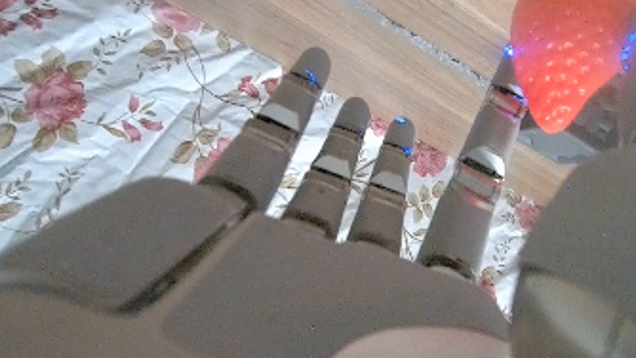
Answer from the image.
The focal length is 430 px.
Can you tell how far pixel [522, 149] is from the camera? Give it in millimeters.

Close to 448 millimeters.

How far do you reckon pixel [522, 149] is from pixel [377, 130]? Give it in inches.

Close to 8.3 inches.

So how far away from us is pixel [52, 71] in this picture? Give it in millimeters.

The depth is 531 millimeters.

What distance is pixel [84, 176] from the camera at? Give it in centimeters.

It's roughly 53.7 centimeters from the lens.

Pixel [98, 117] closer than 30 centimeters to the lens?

No

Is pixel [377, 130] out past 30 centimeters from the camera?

Yes

